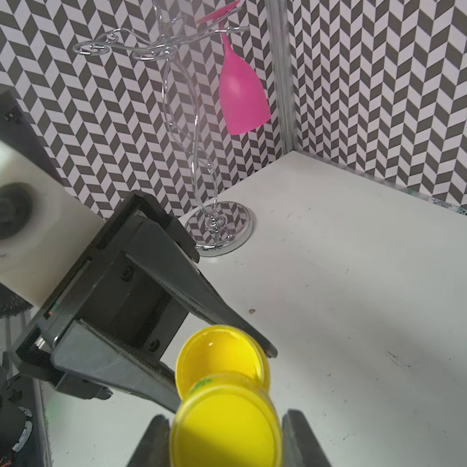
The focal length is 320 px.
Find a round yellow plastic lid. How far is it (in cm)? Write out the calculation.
Location: (220, 348)
Opposite edges: (175, 365), (265, 356)
Apparent span = sqrt((265 - 175)^2 + (365 - 356)^2) = 90 px
Physical span: about 3.3 cm
Depth = focal length * physical span / apparent span = 320 * 3.3 / 90 = 11.7 cm
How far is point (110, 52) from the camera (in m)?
0.574
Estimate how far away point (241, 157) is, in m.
0.784
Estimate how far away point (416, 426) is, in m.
0.339
